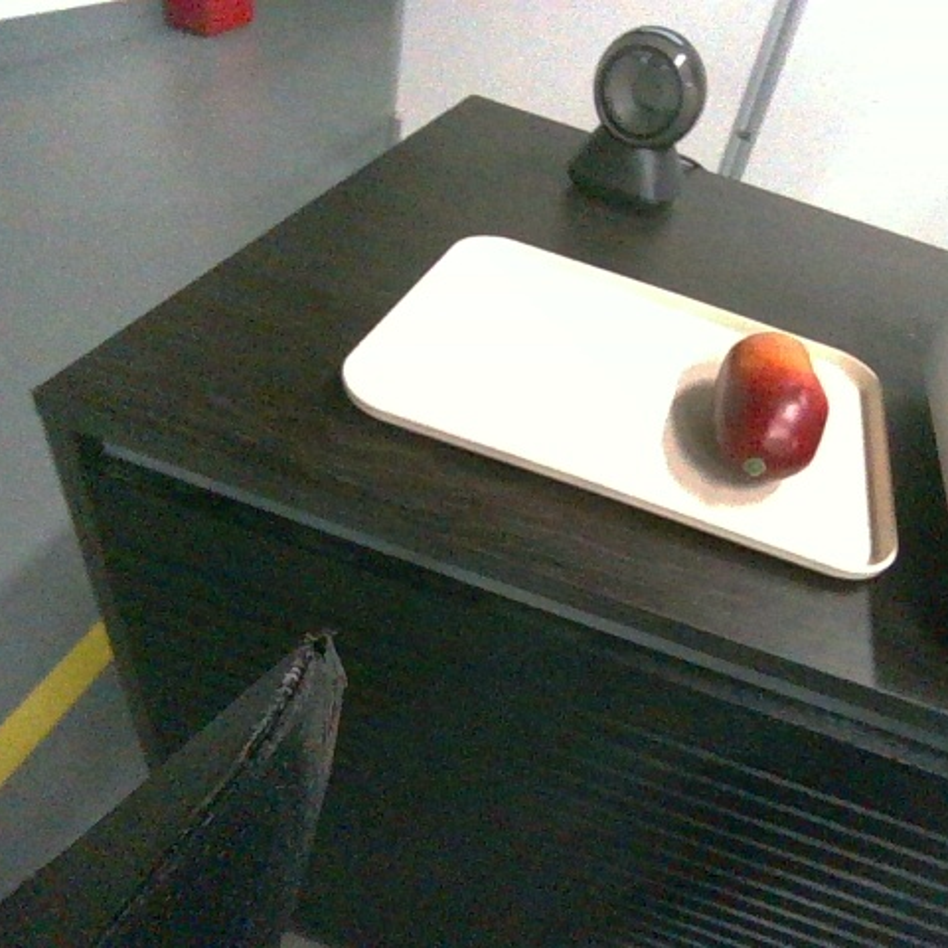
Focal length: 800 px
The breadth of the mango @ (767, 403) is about 5.9 centimetres.
